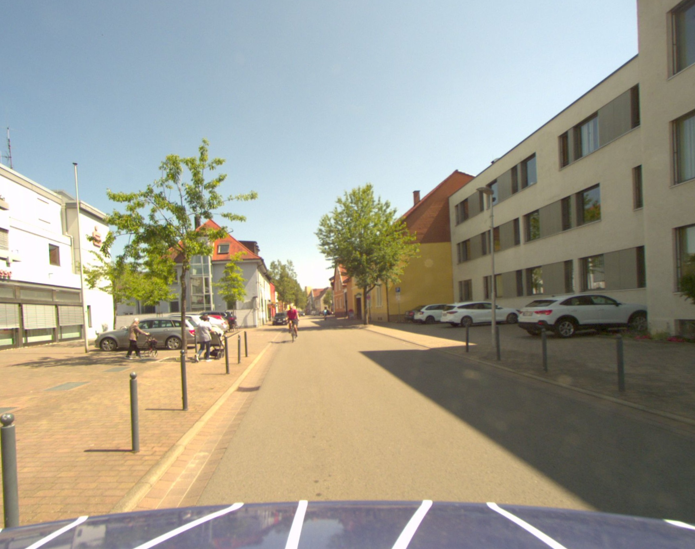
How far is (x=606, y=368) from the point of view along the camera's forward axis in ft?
28.9

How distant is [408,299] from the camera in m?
33.8

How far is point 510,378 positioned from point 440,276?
26561 millimetres

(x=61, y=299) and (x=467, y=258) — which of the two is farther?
(x=467, y=258)

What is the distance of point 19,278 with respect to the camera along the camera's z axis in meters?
17.2

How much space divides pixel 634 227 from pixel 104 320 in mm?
31550

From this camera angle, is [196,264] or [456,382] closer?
[456,382]

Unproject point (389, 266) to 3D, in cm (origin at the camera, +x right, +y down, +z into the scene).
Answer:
(319, -56, 3131)

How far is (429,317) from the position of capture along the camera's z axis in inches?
1084

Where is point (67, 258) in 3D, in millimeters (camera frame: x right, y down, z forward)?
(-18776, -1081, 22610)

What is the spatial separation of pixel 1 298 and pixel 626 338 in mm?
26099

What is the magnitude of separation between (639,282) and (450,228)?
61.5 ft

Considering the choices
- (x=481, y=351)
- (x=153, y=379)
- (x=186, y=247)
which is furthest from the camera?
(x=481, y=351)

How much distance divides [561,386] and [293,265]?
129 ft

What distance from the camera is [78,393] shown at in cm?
725

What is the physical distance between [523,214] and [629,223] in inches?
290

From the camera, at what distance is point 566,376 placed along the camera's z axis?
815 centimetres

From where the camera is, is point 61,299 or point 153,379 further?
point 61,299

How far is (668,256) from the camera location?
42.2 feet

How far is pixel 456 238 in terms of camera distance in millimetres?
33790

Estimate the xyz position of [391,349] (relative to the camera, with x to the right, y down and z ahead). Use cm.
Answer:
(158, 293, 1425)

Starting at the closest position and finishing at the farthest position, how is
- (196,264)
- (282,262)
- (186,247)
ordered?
(186,247), (196,264), (282,262)

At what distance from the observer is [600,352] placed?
437 inches
